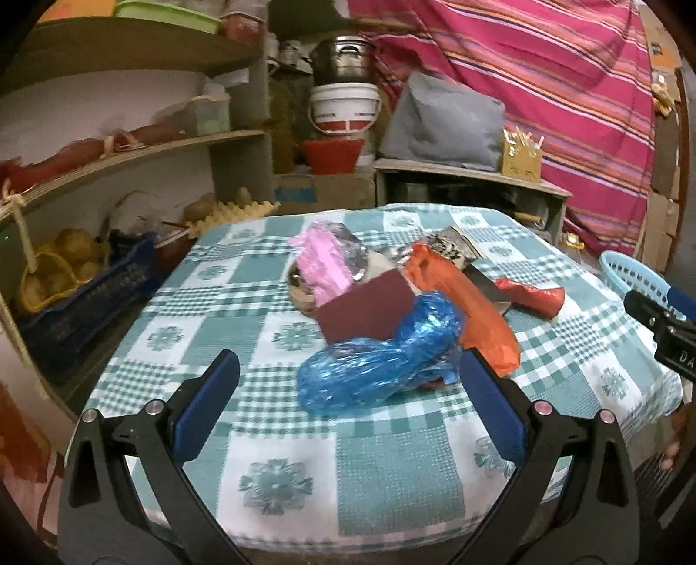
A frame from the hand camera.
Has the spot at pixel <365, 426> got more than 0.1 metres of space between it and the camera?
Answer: yes
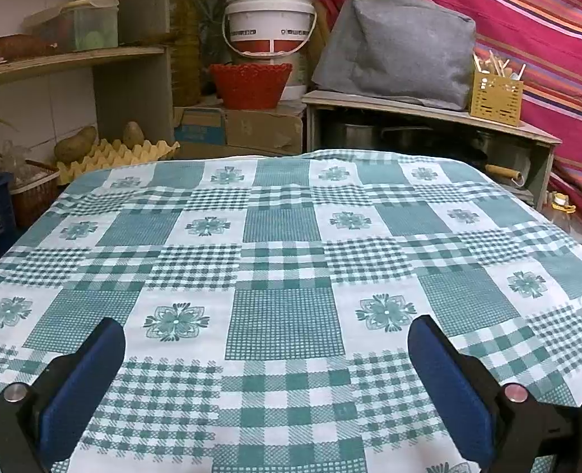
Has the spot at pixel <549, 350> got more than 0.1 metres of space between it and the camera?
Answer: yes
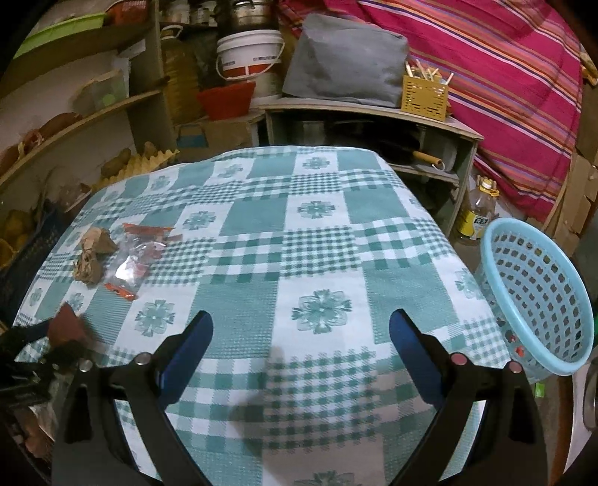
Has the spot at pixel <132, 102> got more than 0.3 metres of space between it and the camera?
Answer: yes
